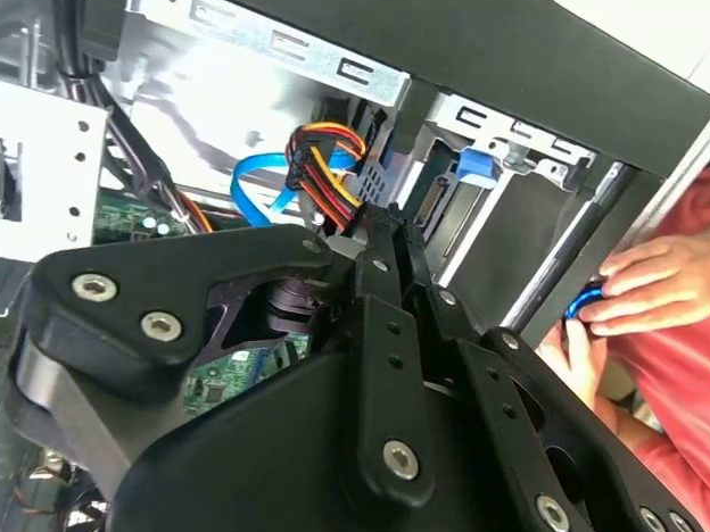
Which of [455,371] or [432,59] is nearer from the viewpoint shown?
[455,371]

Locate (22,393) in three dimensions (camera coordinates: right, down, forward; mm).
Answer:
(-54, 21, 73)

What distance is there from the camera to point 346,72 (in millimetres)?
142

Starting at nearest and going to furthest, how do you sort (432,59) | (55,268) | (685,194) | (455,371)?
(55,268) < (455,371) < (432,59) < (685,194)

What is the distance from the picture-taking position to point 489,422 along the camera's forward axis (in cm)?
7.9

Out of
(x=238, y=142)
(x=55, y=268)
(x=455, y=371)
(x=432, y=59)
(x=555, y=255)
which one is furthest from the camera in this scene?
(x=238, y=142)

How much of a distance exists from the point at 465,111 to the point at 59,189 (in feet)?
0.46

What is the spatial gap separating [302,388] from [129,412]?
0.087ft

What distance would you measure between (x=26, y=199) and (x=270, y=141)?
0.635 ft

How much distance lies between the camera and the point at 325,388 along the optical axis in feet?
0.26

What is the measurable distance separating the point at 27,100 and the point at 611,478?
17.3 centimetres

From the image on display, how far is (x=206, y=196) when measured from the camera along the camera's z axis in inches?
12.94

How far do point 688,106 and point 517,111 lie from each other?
0.257 ft

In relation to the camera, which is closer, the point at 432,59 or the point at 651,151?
the point at 432,59

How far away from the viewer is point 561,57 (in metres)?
0.15

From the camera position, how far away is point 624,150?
183 mm

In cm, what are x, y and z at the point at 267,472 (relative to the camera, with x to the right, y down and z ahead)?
(-1.2, 2.8, 6.1)

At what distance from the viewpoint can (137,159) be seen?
183 millimetres

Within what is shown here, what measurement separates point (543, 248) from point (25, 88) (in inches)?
8.60

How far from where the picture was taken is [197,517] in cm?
5.2

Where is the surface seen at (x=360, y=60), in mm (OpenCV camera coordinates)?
(2, -64, 140)

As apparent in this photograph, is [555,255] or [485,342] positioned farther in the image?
[555,255]

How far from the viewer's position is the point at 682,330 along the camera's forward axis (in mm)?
632
